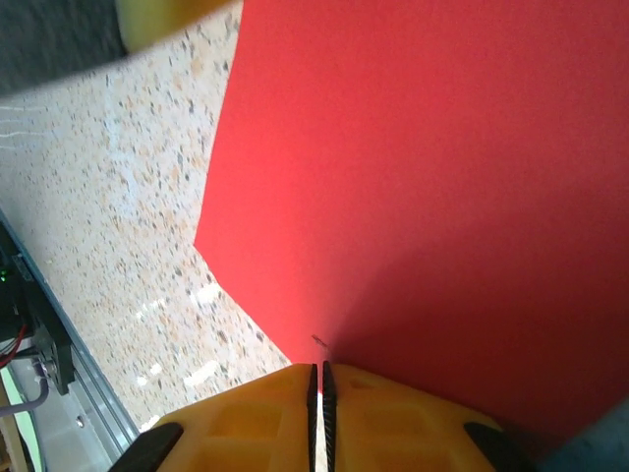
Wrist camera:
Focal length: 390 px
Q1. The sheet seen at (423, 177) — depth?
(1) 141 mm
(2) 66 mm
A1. (2)

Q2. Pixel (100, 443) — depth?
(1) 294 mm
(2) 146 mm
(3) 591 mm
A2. (1)

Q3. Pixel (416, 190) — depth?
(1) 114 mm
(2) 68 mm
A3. (2)

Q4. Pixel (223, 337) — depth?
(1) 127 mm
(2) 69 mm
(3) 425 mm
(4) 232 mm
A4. (1)

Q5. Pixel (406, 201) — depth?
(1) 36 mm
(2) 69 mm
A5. (2)

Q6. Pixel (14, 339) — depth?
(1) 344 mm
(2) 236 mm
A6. (1)

